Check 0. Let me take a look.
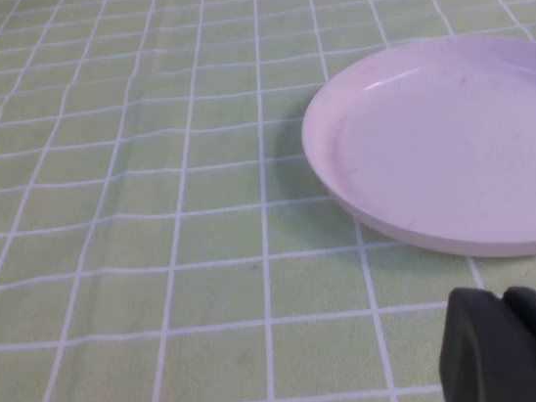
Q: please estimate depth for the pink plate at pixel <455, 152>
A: 33.1 centimeters
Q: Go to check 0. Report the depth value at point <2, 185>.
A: 37.1 centimeters
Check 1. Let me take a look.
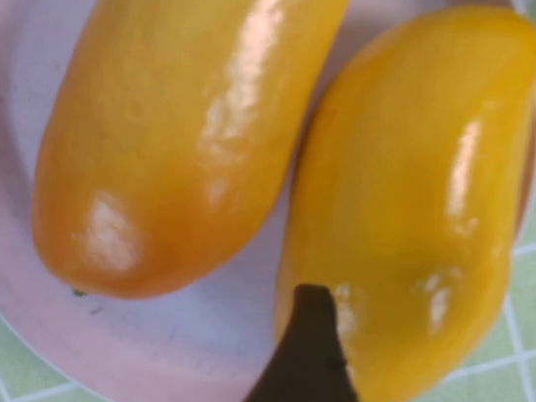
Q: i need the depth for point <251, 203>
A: 15.9 centimeters
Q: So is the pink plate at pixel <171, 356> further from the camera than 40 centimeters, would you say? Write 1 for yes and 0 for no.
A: 0
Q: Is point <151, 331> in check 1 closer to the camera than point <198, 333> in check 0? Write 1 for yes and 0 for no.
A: 1
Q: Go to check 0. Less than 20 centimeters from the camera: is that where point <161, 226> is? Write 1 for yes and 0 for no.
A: 0
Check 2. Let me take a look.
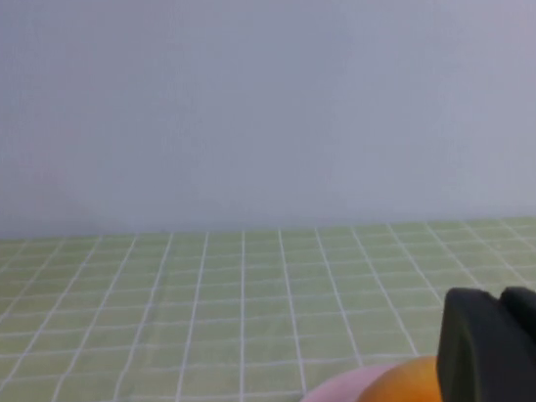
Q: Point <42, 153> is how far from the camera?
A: 73.1 centimeters
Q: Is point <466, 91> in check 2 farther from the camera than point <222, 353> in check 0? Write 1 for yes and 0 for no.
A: 1
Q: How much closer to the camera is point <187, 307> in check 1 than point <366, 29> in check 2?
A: 47.1 centimeters
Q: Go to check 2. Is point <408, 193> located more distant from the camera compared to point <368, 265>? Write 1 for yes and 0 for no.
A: 1
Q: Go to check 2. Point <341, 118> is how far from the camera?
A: 72.8 centimeters
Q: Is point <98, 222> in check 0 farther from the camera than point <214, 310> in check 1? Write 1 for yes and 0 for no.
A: 1
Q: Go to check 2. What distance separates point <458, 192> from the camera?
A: 76.8 centimeters
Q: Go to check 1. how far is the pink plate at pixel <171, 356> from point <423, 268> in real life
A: 11.1 centimeters
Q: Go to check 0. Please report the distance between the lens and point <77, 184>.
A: 36.1 centimeters
